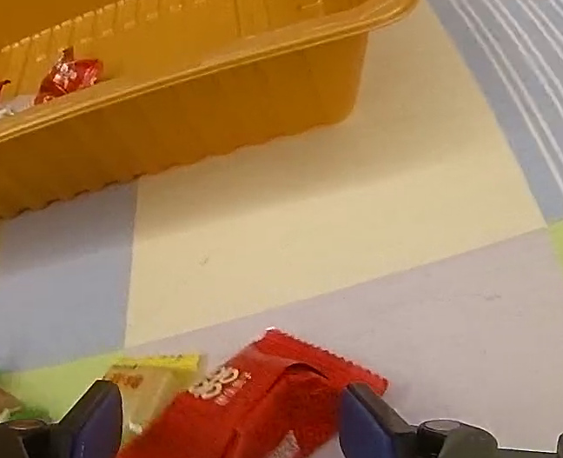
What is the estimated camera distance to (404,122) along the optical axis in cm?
24.8

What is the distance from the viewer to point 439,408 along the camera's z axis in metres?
0.173

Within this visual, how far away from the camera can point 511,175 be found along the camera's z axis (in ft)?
0.716

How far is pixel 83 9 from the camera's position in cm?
37.3

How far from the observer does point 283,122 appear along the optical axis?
0.824ft

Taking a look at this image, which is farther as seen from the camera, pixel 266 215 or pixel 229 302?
pixel 266 215

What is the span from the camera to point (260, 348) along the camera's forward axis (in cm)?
18.0

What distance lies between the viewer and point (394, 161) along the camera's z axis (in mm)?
238

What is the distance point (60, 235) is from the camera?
0.262 meters

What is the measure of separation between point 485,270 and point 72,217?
0.169 meters

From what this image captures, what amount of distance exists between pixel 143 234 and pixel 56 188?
48mm

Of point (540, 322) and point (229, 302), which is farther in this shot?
point (229, 302)

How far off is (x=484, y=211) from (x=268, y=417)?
104 millimetres

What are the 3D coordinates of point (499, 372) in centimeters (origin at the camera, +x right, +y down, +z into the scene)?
(6.2, 4.0, 17.5)

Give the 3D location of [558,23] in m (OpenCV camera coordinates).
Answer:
(0.125, -0.091, 0.262)

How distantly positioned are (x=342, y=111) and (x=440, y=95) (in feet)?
0.135

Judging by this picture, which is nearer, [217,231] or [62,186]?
[217,231]

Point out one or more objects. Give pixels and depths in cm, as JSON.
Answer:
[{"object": "red packet", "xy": [244, 435], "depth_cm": 15.0}, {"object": "orange tray", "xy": [142, 135], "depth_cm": 23.9}, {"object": "yellow packet", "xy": [149, 377], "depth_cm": 19.2}]
